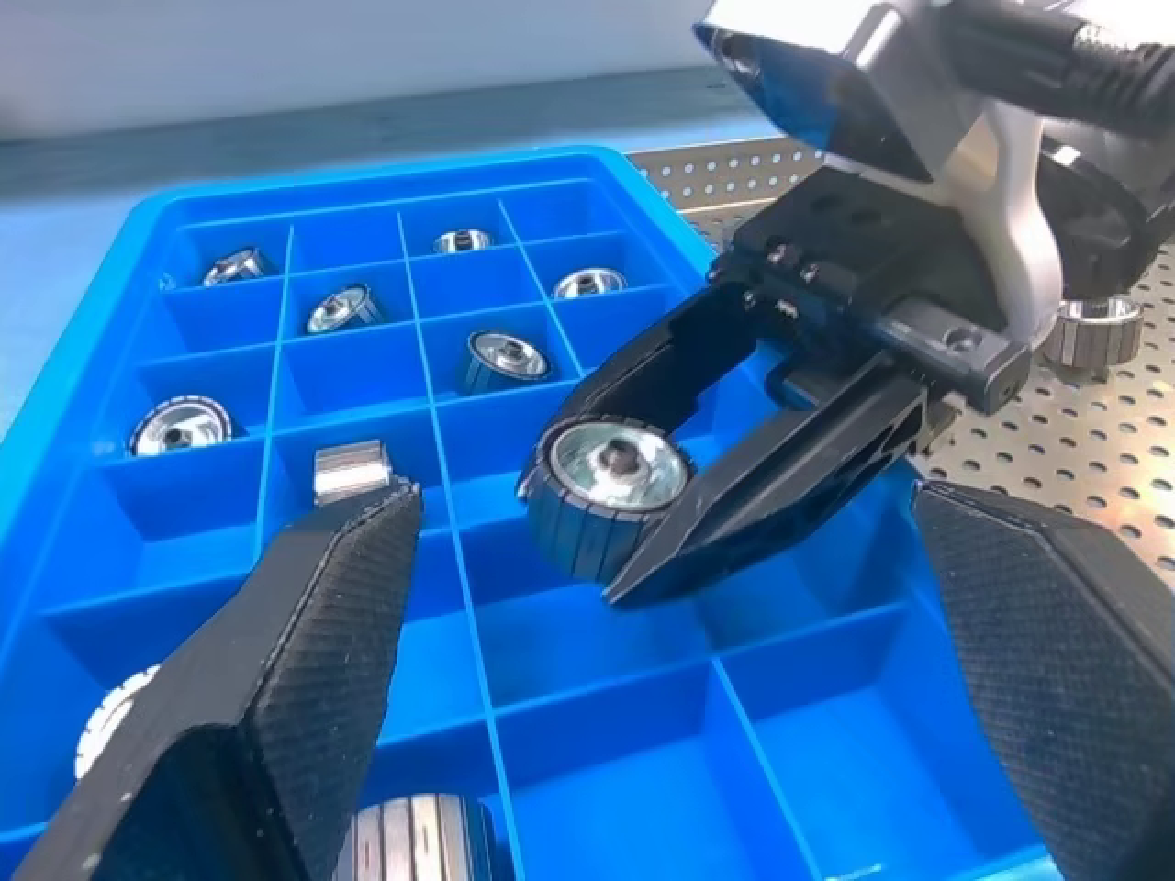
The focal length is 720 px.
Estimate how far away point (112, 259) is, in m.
0.291
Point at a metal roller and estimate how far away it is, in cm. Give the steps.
Pixel: (606, 478)
Endpoints: (542, 550), (646, 424)
Apparent size = √((646 - 542)² + (550 - 424)²) = 163 px
True size ≈ 3.6 cm
Depth = focal length × true size / apparent size = 720 × 3.6 / 163 = 15.9 cm
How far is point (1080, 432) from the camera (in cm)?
28.5
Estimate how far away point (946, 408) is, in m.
0.147
